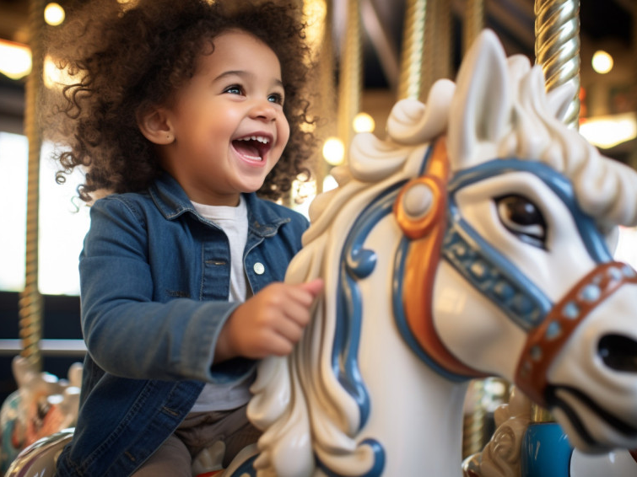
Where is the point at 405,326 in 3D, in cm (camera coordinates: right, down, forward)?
(8, 8, 50)

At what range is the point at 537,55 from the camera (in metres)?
0.82

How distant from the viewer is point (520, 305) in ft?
1.44

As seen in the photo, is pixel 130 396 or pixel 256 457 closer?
pixel 256 457

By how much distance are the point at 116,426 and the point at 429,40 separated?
6.78 feet

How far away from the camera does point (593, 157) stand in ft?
1.52

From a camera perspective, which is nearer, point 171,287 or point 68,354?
point 171,287

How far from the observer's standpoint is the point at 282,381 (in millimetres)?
535

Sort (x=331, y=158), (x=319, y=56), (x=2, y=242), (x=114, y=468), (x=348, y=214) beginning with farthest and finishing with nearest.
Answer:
(x=2, y=242) > (x=331, y=158) > (x=319, y=56) > (x=114, y=468) > (x=348, y=214)

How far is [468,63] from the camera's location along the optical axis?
46 centimetres

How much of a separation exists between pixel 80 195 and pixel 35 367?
77 centimetres

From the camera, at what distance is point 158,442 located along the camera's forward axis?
28.0 inches

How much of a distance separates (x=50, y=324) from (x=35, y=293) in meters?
3.21

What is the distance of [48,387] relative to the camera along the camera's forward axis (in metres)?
1.45

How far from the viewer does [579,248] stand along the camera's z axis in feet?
1.48

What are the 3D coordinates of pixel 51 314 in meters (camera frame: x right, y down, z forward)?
(-2.07, 0.59, 4.46)

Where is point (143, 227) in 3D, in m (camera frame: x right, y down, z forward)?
(-0.23, -0.01, 0.76)

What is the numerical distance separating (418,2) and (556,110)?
1.05 m

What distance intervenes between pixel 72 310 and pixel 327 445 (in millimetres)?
4484

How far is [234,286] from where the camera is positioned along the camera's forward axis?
0.81 m

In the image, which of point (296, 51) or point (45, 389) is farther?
point (45, 389)

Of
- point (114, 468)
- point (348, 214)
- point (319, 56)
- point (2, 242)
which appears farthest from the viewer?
point (2, 242)

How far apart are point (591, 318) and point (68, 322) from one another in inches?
184
